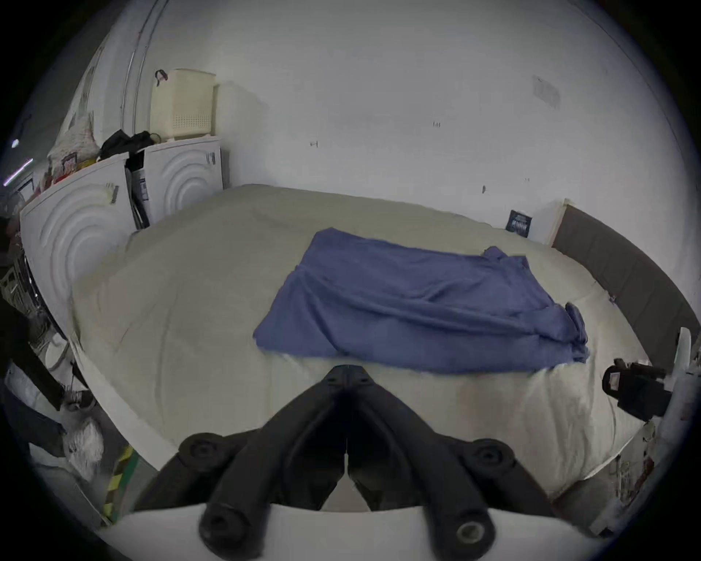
what is distance of the spot at pixel <320, 343> to the camera
In mm, please. No need to be exact.
252 millimeters.

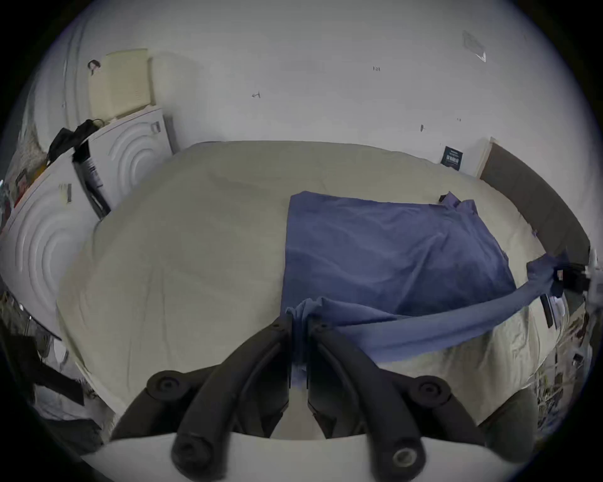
what is distance of the spot at pixel <210, 243> to the camera
In mm, please. No need to be exact.
322 millimeters.

